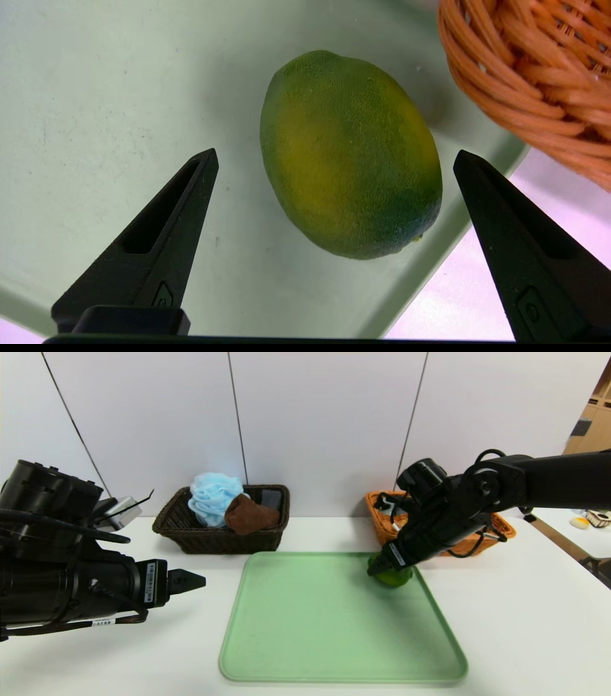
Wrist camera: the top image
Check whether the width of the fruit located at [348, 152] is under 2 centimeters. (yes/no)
No.
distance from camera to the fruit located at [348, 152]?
Maybe 99 millimeters.
